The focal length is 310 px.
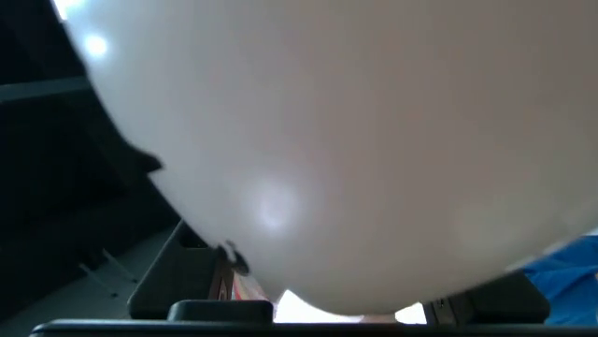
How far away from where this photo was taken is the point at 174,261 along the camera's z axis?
2.98 inches

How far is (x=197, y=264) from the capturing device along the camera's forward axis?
0.07 meters

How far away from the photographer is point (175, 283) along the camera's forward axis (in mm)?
71

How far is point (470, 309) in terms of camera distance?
0.219 feet

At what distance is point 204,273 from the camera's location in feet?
0.24

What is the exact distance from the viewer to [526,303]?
0.216 feet

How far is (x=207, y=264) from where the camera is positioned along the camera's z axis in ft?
0.25
